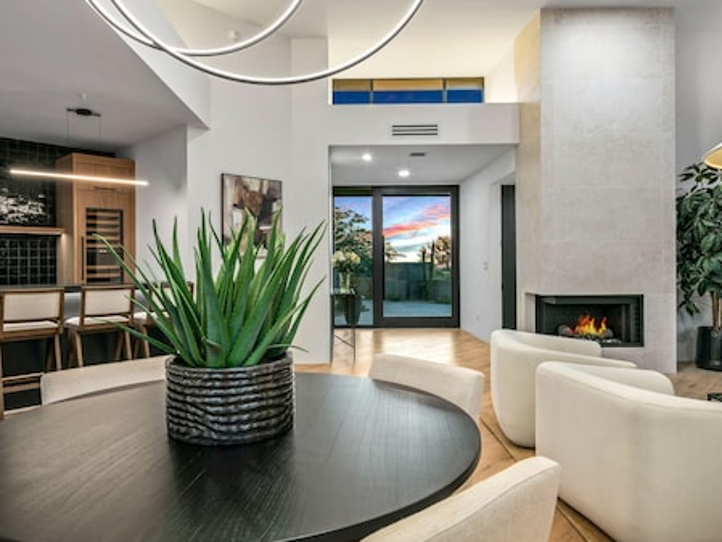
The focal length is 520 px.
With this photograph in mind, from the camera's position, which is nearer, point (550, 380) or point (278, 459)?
point (278, 459)

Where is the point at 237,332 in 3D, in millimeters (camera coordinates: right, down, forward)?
(-286, 140, 1186)

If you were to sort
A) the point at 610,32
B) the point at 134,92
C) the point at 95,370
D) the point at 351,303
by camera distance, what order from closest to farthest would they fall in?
the point at 95,370 → the point at 134,92 → the point at 610,32 → the point at 351,303

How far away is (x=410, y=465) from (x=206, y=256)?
63 centimetres

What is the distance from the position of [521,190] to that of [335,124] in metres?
2.10

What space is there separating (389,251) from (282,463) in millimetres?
7772

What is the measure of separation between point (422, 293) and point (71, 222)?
541 cm

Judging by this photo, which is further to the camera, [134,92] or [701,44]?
[701,44]

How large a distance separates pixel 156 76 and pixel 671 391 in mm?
3740

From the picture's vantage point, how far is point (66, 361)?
396cm

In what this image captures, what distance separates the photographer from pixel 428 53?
635cm

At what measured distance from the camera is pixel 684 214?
17.5 ft

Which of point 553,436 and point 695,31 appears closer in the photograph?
point 553,436

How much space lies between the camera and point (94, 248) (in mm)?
5720

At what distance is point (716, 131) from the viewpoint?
568 cm

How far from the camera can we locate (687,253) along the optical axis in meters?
5.36

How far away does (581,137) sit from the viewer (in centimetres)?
507

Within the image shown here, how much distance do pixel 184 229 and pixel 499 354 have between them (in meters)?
3.18

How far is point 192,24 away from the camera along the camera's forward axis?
4.87m

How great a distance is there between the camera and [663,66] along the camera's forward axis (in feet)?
16.7

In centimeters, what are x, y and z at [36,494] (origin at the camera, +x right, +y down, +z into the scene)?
(-57, 39, 89)

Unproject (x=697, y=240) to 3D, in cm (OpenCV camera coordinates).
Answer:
(324, -30, 522)

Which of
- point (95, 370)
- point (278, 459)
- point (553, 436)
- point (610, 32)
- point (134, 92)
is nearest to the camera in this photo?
point (278, 459)
